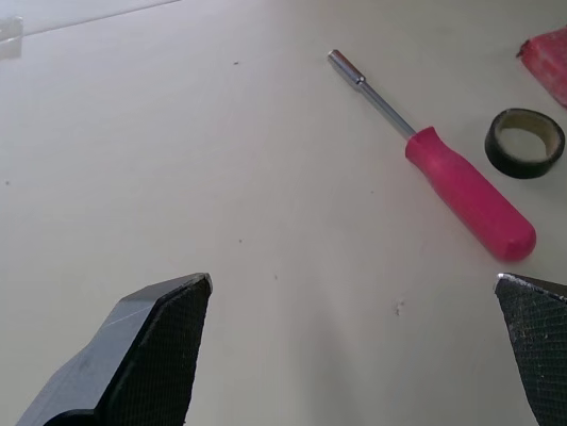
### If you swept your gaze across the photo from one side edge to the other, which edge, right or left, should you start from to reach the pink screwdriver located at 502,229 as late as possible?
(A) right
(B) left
B

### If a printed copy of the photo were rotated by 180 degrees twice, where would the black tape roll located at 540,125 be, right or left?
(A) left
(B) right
B

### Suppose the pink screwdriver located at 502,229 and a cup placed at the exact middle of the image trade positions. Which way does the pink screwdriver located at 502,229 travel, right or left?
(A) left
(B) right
A

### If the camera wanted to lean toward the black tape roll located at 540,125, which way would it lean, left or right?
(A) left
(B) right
B

